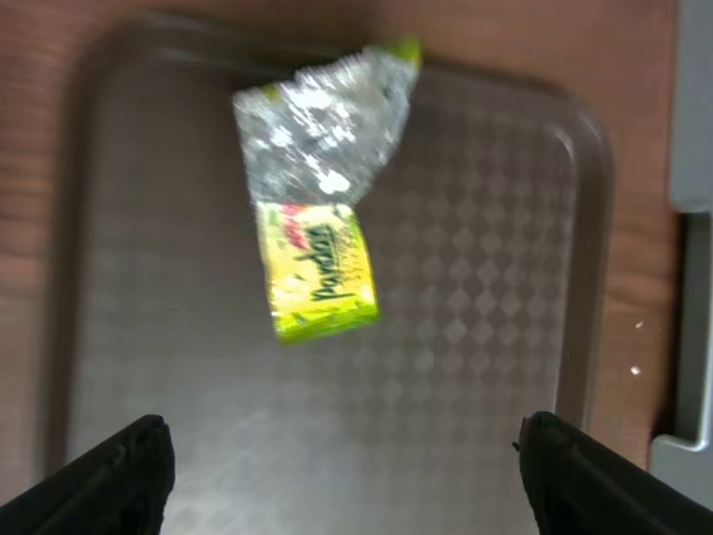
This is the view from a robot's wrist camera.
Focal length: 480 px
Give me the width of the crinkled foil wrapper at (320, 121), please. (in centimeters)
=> 8.0
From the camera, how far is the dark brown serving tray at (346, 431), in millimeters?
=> 269
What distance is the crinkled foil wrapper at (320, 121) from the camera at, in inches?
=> 9.4
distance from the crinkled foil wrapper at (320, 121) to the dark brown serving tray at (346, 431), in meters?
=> 0.167
